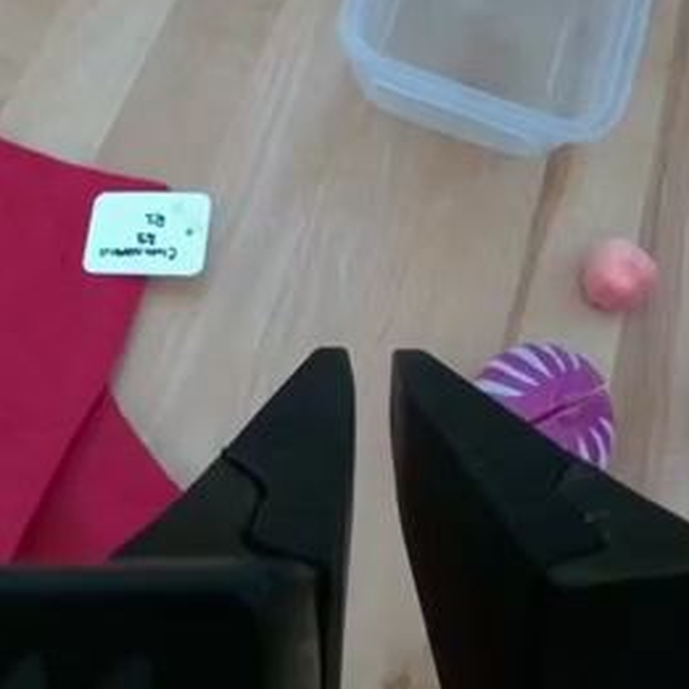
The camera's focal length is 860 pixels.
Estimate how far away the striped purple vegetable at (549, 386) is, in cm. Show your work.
True size ≈ 4.7 cm
Edge pixels: (504, 354), (613, 432)
Apparent size = √((613 - 504)² + (432 - 354)²) = 134 px
Distance = focal length · true size / apparent size = 860 · 4.7 / 134 = 30.2 cm
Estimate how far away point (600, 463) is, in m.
0.306
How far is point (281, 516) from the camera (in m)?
0.064
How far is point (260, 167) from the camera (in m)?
0.369
